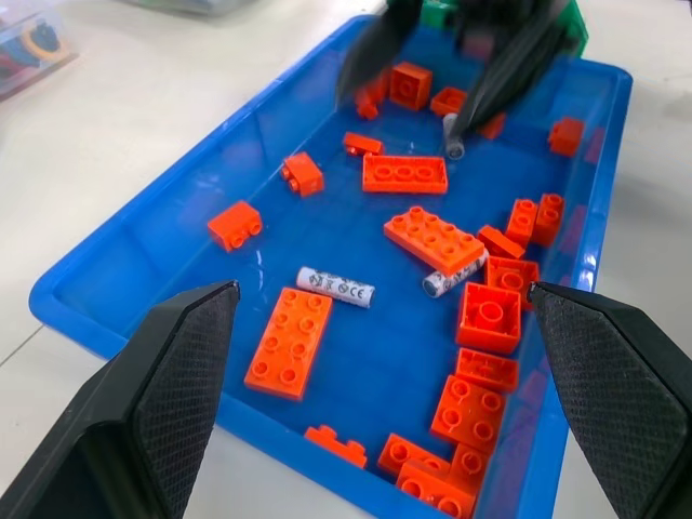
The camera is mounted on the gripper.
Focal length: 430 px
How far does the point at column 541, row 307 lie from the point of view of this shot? around 10 centimeters
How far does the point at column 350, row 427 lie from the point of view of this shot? around 20 centimeters
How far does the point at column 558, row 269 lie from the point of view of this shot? around 22 centimeters
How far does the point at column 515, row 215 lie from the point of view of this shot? around 26 centimeters
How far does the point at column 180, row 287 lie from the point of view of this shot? around 25 centimeters
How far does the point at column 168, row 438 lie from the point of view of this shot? around 6 centimeters
